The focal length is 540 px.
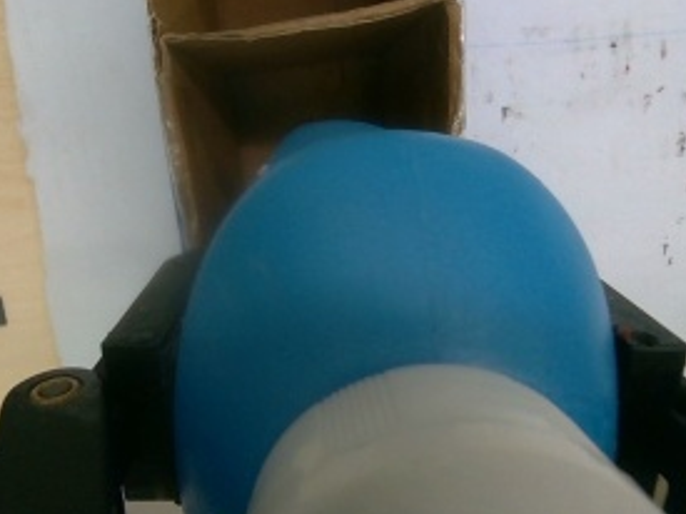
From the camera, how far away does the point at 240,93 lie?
1.086ft

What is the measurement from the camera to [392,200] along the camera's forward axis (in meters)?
0.076

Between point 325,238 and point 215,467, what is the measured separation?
34 millimetres

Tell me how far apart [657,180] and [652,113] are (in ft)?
0.143

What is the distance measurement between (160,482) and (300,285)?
0.122ft

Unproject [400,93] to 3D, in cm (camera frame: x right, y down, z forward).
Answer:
(2.8, -8.1, 27.0)

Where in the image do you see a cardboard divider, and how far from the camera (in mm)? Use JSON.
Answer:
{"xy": [308, 26], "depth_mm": 175}

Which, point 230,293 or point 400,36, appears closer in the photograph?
point 230,293

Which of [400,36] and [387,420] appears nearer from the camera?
[387,420]

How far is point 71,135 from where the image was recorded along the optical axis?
0.339 metres

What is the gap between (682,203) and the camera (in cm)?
36.5

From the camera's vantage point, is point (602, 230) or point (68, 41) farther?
point (602, 230)

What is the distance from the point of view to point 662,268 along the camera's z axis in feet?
1.227

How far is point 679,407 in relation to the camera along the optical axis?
0.259ft

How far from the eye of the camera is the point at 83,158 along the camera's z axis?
0.343 m

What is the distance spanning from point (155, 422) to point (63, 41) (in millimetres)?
331

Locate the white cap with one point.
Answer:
(447, 467)

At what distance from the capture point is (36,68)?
0.330m

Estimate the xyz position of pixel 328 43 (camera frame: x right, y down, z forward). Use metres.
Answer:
(-0.007, -0.090, 0.227)
